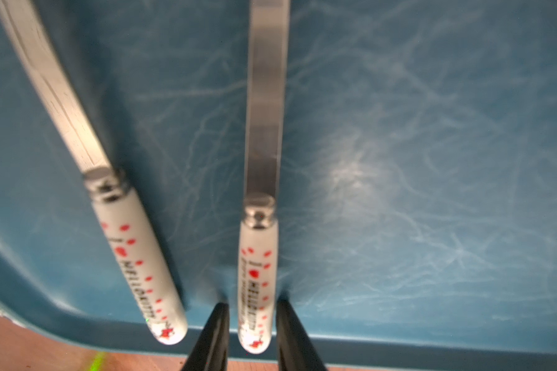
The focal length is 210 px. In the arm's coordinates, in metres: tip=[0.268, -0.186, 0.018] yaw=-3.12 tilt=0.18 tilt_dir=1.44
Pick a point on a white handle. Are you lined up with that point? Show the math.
White handle: at (120, 214)
Going straight down, the gripper lands at: (256, 303)
Gap right in the image ~ -0.036 m
Gap up in the image ~ 0.059 m
Image right, in the arm's axes = (cos(yaw), sin(yaw)) = (cos(-3.12), sin(-3.12)) = (-1.000, -0.022)
Image up, in the arm's axes = (-sin(yaw), cos(yaw)) = (0.022, -1.000)
Move = gap right * image right + gap up * image up = -0.036 * (-1.000, -0.022) + 0.059 * (0.022, -1.000) = (0.037, -0.058) m
New position = tip + move = (0.268, -0.186) + (0.037, -0.058) = (0.305, -0.244) m
Distance to move = sqrt(0.037**2 + (-0.058)**2) = 0.069 m
Lined up (within 0.02 m)? 0.069 >= 0.02, so no
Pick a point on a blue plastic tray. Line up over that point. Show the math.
Blue plastic tray: at (419, 195)
Going straight down, the gripper lands at: (256, 303)
Gap right in the image ~ 0.044 m
Gap up in the image ~ 0.061 m
Image right, in the arm's axes = (cos(yaw), sin(yaw)) = (cos(-3.12), sin(-3.12)) = (-1.000, -0.022)
Image up, in the arm's axes = (-sin(yaw), cos(yaw)) = (0.022, -1.000)
Move = gap right * image right + gap up * image up = 0.044 * (-1.000, -0.022) + 0.061 * (0.022, -1.000) = (-0.043, -0.062) m
New position = tip + move = (0.268, -0.186) + (-0.043, -0.062) = (0.225, -0.248) m
Distance to move = sqrt((-0.043)**2 + (-0.062)**2) = 0.075 m
Lined up already (within 0.02 m)? 0.075 >= 0.02, so no
